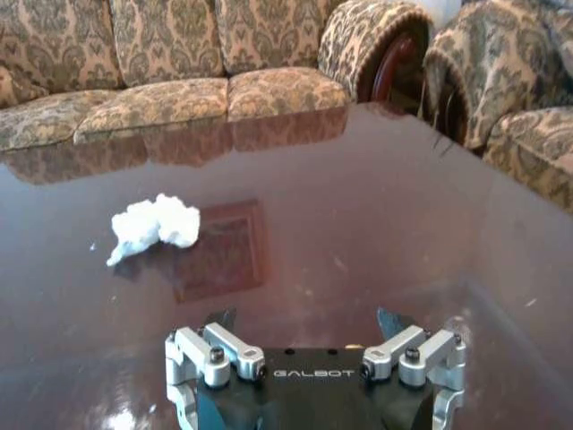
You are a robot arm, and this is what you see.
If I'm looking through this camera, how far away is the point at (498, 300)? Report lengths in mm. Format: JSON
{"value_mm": 308}
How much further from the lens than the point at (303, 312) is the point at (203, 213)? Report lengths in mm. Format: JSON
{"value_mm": 158}
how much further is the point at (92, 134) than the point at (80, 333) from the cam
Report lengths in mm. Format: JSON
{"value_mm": 753}
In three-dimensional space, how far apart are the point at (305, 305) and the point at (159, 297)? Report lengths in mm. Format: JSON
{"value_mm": 169}
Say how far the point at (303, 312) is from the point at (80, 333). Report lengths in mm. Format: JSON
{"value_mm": 237}
